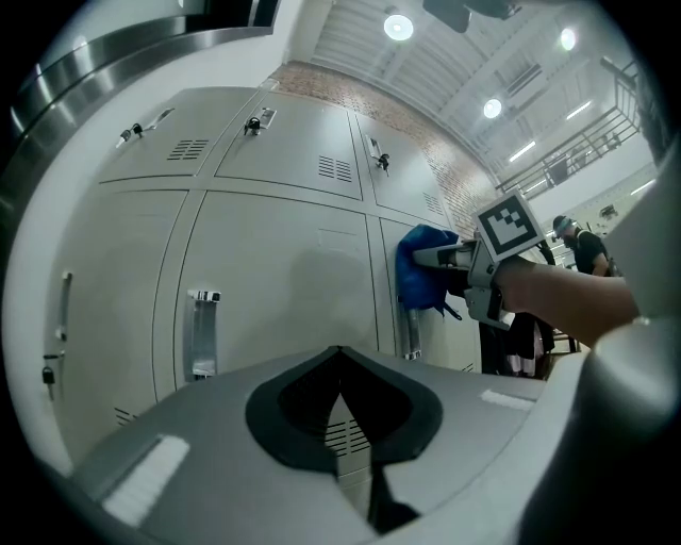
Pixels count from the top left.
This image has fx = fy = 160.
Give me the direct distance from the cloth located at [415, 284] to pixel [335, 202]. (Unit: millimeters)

~190 mm

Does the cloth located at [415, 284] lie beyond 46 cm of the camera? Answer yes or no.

No

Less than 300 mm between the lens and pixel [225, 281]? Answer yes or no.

Yes

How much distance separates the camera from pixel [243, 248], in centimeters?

~18.9 cm

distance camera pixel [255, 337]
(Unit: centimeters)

~16.6 cm

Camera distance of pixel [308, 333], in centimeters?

~18.9 cm

